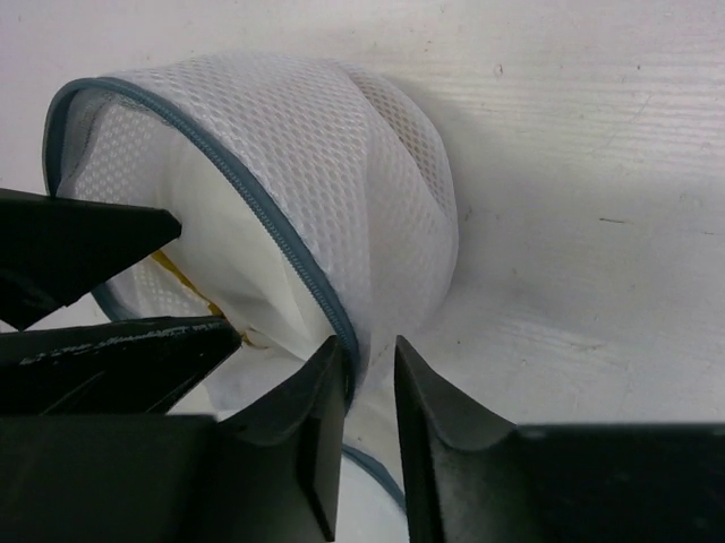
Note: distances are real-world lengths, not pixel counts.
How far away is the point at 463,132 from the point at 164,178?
136 millimetres

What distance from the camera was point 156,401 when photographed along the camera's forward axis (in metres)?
0.130

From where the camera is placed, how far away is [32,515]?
0.030m

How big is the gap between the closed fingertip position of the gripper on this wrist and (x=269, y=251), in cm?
6.4

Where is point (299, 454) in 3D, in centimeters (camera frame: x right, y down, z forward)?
(-1.2, 2.8, 7.2)

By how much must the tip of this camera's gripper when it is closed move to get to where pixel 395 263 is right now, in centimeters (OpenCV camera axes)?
(1.0, -2.3, 0.7)

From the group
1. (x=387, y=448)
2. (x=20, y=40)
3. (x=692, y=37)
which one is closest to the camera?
(x=692, y=37)

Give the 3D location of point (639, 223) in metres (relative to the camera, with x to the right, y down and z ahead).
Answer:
(0.109, -0.022, 0.179)

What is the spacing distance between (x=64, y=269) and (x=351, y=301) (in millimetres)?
126

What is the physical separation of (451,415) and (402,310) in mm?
87

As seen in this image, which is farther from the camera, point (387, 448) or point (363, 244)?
point (387, 448)

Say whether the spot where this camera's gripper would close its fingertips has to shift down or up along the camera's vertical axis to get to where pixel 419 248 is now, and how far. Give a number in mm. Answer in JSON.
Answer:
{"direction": "up", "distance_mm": 29}

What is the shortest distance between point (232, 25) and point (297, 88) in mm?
179

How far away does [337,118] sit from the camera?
0.139 m

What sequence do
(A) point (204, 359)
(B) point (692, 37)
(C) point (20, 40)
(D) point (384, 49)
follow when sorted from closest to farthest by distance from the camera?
(A) point (204, 359) → (B) point (692, 37) → (D) point (384, 49) → (C) point (20, 40)

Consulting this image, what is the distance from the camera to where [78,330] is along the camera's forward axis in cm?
11.3

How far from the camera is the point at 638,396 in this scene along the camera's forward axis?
0.631 ft

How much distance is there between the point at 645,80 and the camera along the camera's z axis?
16.9 cm

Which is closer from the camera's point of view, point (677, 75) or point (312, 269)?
point (312, 269)

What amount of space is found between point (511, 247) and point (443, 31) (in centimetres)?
10.6

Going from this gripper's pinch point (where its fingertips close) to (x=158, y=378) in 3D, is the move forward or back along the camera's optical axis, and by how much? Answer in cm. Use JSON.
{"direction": "back", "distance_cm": 2.3}

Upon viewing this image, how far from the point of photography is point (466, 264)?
0.223 meters

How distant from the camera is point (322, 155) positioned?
128 millimetres

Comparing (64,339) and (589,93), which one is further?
(589,93)

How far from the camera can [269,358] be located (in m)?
0.218

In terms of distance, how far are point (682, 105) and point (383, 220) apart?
0.122m

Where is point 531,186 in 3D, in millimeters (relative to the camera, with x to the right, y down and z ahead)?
(72, -41, 199)
